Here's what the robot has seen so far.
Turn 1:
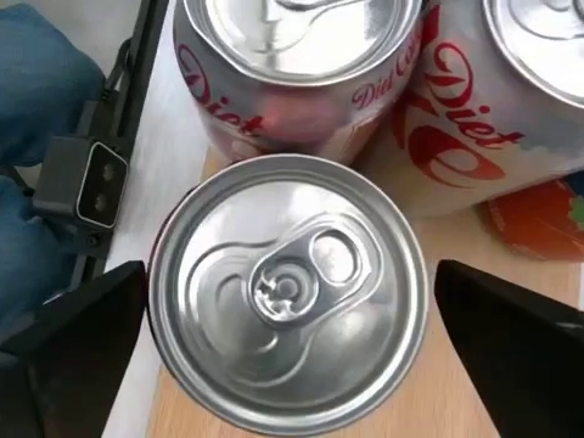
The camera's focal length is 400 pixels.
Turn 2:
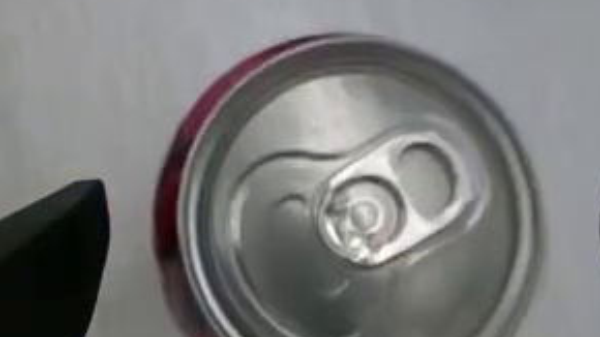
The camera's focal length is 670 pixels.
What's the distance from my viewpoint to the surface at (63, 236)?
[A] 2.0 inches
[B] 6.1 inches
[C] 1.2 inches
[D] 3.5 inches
D
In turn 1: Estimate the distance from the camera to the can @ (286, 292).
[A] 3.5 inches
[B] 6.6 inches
A
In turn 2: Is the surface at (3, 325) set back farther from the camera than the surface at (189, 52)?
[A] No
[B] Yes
A
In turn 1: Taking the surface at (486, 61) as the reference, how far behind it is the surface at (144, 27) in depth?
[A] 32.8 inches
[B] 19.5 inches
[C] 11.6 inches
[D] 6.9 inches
D
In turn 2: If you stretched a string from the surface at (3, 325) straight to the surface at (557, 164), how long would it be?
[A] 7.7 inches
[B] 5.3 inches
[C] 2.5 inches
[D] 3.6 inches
A
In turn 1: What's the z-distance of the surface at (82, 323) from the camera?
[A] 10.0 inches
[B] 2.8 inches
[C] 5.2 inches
B
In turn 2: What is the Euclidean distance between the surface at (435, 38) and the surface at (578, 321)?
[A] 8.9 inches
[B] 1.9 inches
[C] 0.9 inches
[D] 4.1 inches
D
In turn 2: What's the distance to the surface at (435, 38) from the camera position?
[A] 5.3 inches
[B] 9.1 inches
B
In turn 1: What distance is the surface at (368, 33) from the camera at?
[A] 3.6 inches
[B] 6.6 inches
A
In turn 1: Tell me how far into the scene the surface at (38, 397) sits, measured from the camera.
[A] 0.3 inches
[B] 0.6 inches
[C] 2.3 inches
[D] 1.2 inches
C
